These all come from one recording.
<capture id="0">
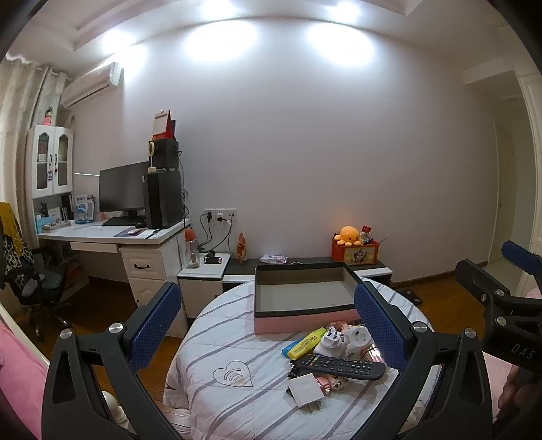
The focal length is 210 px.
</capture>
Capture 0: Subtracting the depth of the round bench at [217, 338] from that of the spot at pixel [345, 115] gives 3 ft.
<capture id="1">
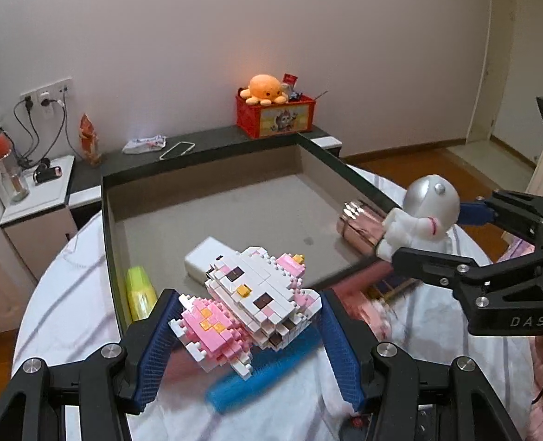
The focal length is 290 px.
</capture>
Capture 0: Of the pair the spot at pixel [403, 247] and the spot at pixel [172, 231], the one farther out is the spot at pixel [403, 247].
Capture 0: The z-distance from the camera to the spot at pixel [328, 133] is 5 ft.
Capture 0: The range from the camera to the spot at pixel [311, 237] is 5 ft.
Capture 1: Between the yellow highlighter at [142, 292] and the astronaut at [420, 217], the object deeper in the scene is the yellow highlighter.
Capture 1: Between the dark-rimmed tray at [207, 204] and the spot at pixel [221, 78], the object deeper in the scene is the spot at pixel [221, 78].
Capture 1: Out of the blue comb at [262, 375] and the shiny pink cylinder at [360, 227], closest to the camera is the blue comb.
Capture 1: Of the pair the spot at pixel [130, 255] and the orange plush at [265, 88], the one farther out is the orange plush at [265, 88].
